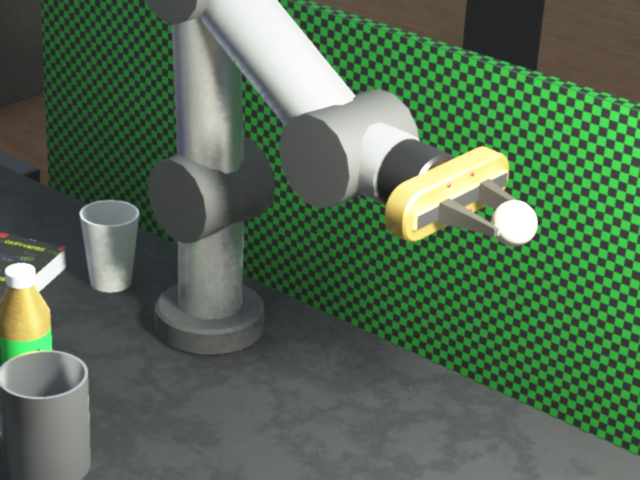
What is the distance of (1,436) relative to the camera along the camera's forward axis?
59.10 inches

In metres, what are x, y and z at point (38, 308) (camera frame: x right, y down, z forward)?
(-0.292, 0.071, 1.556)

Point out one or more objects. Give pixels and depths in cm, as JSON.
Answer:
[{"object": "cup", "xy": [110, 243], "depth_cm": 181.5}]

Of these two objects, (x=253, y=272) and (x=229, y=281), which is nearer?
(x=229, y=281)

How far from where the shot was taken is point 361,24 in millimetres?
1876

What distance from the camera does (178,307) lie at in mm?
1762

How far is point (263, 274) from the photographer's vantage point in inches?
84.55

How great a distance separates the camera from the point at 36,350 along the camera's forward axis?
156.6 cm

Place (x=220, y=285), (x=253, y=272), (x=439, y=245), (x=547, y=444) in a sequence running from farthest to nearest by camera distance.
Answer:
(x=253, y=272)
(x=439, y=245)
(x=220, y=285)
(x=547, y=444)

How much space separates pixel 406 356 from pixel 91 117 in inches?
29.92

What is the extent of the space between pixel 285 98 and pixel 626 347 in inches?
21.47

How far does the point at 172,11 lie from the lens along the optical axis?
1.572 meters

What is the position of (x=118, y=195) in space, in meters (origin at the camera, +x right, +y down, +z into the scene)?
(-0.309, -0.068, 2.299)

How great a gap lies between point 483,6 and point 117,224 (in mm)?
1948

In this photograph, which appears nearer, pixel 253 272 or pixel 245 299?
pixel 245 299

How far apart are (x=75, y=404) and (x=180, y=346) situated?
278 mm

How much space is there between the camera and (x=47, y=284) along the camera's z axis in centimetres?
186.4

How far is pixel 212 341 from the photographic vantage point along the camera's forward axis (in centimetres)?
172.4
